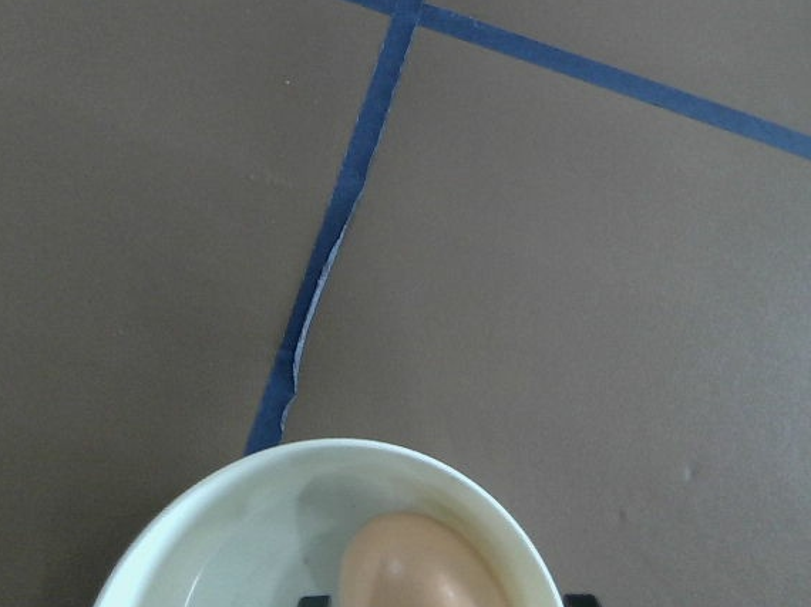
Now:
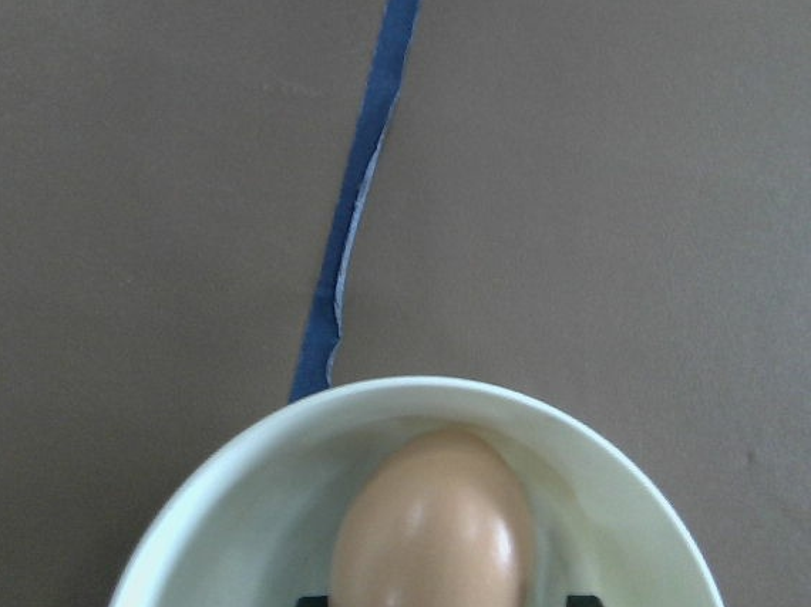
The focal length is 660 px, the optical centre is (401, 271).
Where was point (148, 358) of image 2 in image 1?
[132, 399]
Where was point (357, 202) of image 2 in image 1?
[320, 280]
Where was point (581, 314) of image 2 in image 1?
[495, 388]
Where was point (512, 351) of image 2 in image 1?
[437, 415]
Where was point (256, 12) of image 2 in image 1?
[249, 112]
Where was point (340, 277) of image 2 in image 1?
[300, 342]
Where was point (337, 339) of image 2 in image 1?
[293, 394]
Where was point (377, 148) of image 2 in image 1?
[340, 236]
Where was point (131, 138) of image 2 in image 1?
[134, 211]
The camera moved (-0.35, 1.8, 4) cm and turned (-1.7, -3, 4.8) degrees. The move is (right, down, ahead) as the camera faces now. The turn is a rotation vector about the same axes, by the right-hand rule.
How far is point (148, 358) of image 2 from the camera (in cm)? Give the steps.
Same point in image 1: (132, 399)
Lens distortion: small
Corrected for the turn = (132, 399) rotated by (1.7, 3, -4.8) degrees = (183, 397)
Disparity in y = 397 − 358 = 39 px
Pixels from centre = 397 − 271 = 126 px
Depth = (focal length × move down − pixels from centre × move ahead) ÷ disparity = (660 × 1.8 − 126 × 4) ÷ 39 = (1188 − 504) ÷ 39 = 684 ÷ 39 = 17.5 cm
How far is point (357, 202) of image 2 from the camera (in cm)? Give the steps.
Same point in image 1: (320, 280)
Lens distortion: small
Corrected for the turn = (320, 280) rotated by (1.7, 3, -4.8) degrees = (355, 266)
Disparity in y = 266 − 202 = 64 px
Pixels from centre = 266 − 271 = -5 px
Depth = (focal length × move down − pixels from centre × move ahead) ÷ disparity = (660 × 1.8 − (-5) × 4) ÷ 64 = (1188 − (-20)) ÷ 64 = 1208 ÷ 64 = 18.9 cm
